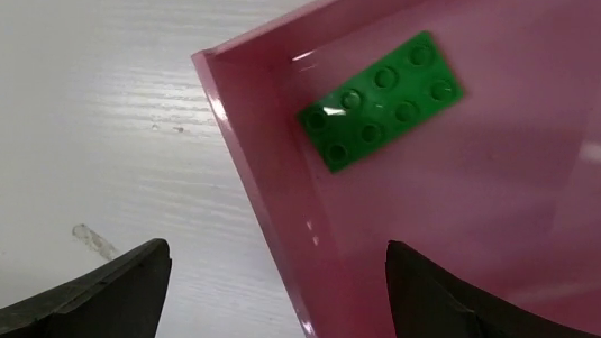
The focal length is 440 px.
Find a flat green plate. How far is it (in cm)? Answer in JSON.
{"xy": [379, 100], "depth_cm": 18.8}
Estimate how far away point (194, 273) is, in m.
0.233
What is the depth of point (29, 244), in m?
0.250
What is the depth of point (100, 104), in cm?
21.9
